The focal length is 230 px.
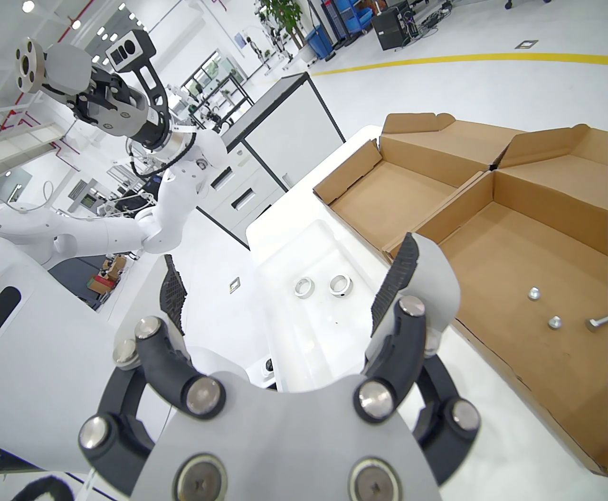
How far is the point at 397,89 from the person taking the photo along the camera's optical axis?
2.219 metres

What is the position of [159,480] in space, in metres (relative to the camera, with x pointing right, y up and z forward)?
(-0.026, -0.047, 0.042)

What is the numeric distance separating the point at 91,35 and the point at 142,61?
6.363 meters

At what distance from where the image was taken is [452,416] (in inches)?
2.30

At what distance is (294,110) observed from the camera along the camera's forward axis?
93.7cm

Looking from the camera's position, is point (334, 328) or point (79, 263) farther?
point (79, 263)

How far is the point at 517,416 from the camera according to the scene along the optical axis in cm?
22.1

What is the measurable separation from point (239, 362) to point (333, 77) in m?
4.294

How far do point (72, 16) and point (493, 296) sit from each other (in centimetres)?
699.0

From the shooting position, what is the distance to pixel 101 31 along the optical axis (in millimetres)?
4039

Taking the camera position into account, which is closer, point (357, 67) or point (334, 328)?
point (334, 328)

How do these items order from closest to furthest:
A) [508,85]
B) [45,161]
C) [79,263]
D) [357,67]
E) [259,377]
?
[259,377], [508,85], [357,67], [79,263], [45,161]

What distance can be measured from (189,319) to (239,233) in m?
1.388

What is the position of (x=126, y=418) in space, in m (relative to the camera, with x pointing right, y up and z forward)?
(-0.046, -0.050, 0.062)

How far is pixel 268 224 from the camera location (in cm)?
82.3

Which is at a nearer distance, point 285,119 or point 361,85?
point 285,119

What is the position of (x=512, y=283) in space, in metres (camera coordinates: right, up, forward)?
(0.312, -0.055, 0.294)

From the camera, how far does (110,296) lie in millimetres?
4028

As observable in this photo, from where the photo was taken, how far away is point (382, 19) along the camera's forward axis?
2.721m

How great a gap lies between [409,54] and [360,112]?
1052mm

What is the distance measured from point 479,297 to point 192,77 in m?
6.073

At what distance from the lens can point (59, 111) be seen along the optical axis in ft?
14.980

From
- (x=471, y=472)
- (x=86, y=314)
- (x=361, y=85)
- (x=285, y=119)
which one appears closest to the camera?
(x=471, y=472)
